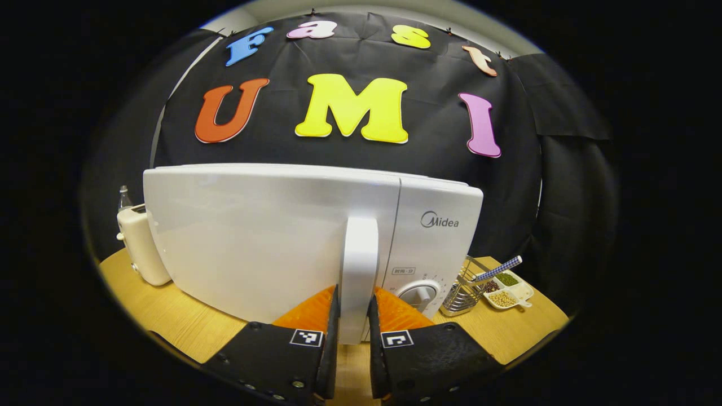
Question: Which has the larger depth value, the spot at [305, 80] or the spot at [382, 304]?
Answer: The spot at [305, 80]

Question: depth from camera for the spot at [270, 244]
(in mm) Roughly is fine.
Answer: Roughly 125 mm

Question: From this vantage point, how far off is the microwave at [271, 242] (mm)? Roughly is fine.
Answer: Roughly 125 mm

